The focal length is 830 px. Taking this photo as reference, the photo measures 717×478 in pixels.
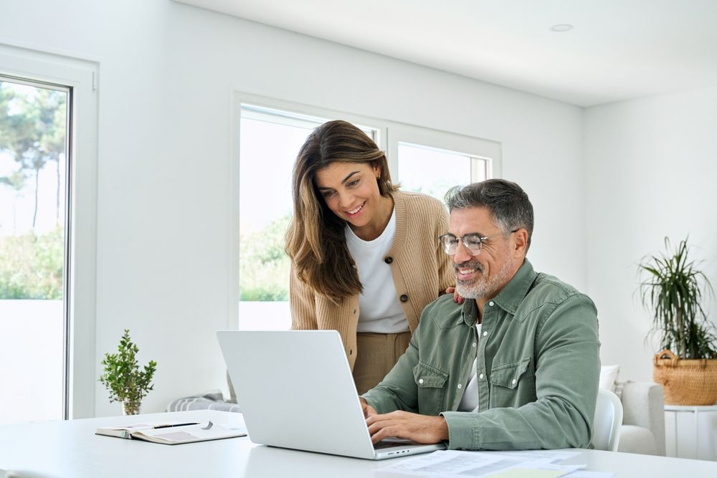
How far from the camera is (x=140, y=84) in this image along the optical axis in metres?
4.09

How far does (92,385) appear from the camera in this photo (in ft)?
12.6

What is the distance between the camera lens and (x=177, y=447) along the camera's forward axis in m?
1.56

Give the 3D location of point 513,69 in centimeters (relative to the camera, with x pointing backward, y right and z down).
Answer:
(-561, 105, -114)

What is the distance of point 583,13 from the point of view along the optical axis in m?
4.54

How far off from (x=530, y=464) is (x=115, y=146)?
3.15m

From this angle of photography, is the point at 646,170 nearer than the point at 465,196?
No

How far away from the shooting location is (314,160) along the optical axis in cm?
221

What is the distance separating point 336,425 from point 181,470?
27 cm

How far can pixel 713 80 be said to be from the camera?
19.3 feet

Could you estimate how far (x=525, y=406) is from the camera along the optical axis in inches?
60.1

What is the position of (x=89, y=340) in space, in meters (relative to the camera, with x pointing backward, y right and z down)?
(-3.84, -1.24, 0.47)

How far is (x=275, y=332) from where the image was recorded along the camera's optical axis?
4.80ft

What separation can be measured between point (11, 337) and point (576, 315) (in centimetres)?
278

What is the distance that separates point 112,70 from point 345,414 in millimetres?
3064

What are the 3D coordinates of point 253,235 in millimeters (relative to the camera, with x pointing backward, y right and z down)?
(-4570, -577, -20)

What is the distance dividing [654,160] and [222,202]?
11.6 ft

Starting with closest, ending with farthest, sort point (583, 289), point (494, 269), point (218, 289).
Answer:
1. point (494, 269)
2. point (218, 289)
3. point (583, 289)

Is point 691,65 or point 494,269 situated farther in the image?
point 691,65

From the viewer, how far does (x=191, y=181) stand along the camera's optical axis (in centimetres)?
427

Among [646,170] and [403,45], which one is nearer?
[403,45]

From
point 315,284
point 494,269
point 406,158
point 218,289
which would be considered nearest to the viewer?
point 494,269

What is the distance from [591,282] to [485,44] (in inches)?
97.1
